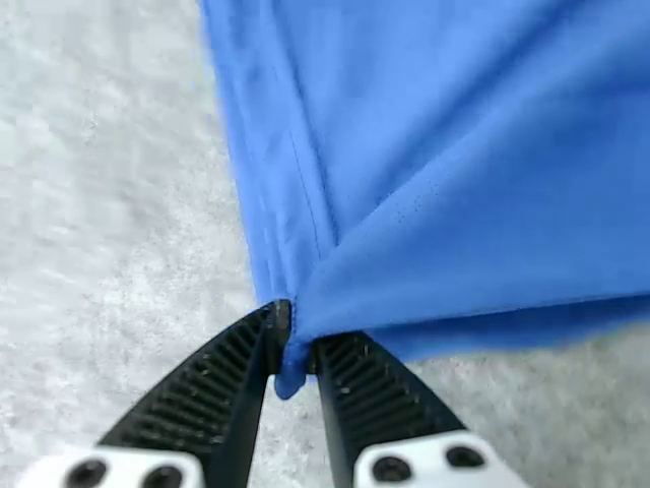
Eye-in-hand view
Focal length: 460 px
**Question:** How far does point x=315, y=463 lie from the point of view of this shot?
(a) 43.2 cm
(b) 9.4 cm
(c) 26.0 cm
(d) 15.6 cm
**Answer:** (d) 15.6 cm

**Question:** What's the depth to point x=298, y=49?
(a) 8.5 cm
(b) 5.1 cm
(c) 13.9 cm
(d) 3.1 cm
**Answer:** (c) 13.9 cm

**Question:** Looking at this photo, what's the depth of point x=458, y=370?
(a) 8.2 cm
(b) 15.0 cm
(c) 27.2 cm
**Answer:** (b) 15.0 cm

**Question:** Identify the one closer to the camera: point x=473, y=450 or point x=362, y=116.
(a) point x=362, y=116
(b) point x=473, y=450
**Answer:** (b) point x=473, y=450

